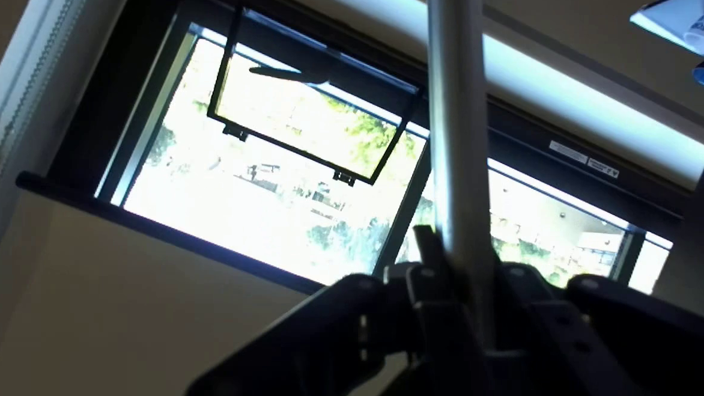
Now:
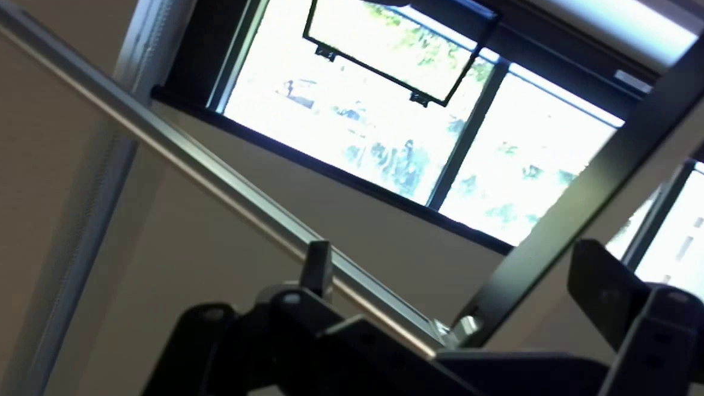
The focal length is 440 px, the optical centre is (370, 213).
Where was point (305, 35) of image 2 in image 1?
[210, 114]
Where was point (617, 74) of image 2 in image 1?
[551, 145]
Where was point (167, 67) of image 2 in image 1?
[50, 153]
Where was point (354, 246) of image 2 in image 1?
hidden
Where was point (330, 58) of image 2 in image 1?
[241, 137]
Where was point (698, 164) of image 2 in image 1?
[647, 234]
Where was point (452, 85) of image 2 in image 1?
[378, 161]
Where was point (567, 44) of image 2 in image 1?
[496, 117]
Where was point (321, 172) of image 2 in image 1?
[229, 265]
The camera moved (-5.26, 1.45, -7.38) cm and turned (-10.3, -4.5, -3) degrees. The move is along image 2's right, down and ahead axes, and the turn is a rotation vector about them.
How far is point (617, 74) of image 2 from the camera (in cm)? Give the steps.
Match in image 1: (551, 145)
Lens distortion: small
With the camera's turn undone = (551, 145) rotated by (10.3, 4.5, 3) degrees = (608, 68)
Shift in x = 608 - 617 = -9 px, too small to triangulate
Depth by eye ~ 63.6 cm
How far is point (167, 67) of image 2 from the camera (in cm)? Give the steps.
Match in image 1: (50, 153)
Lens distortion: small
With the camera's turn undone = (50, 153) rotated by (10.3, 4.5, 3) degrees = (93, 59)
Shift in x = 93 - 167 = -74 px
Pixels from centre = 93 - 370 = -277 px
Depth = (focal length * move right - pixels from centre * move ahead) / shift = (440 * (-5.26) - (-277) * (-7.38)) / (-74) = (-2314.4 - 2044.26) / (-74) = -4358.66 / (-74) = 58.9 cm
